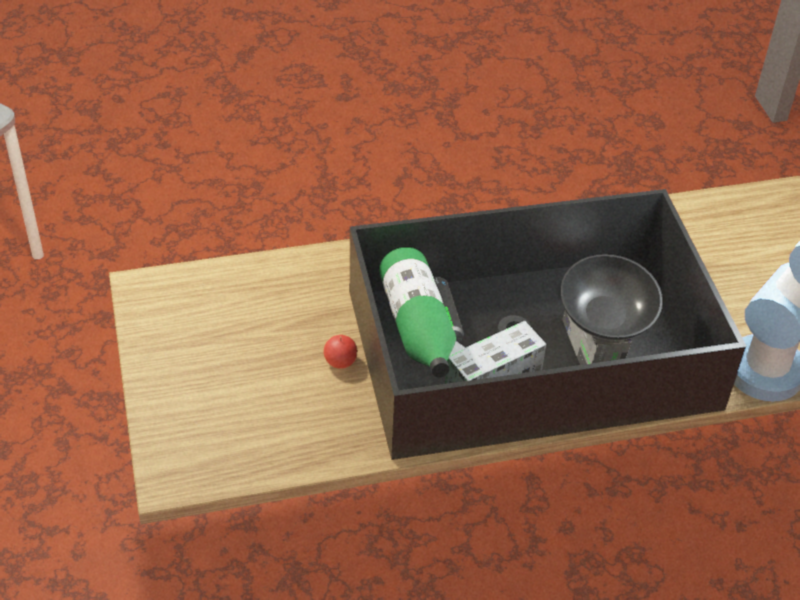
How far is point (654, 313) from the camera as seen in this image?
91.28 inches

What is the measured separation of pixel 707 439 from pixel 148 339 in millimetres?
1386

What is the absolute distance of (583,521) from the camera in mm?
2951

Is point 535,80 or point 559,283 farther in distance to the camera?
point 535,80

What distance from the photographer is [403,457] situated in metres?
2.26

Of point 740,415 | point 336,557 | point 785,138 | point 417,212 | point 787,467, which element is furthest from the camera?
point 785,138

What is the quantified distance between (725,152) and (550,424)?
182.6 centimetres

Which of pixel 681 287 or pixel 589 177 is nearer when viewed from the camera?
pixel 681 287

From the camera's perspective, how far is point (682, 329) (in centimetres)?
248.1

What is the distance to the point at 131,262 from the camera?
3.46 m

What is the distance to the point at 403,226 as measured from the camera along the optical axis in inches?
95.16

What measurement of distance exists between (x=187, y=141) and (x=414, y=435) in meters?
1.84

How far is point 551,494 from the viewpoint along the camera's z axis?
9.838 feet

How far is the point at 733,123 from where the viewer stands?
3.94 m

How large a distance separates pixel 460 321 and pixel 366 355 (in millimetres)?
199

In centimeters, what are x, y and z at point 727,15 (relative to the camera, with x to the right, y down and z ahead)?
(105.9, -92.0, 432.7)

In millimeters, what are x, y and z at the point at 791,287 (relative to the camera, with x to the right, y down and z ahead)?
(647, -21, 2210)
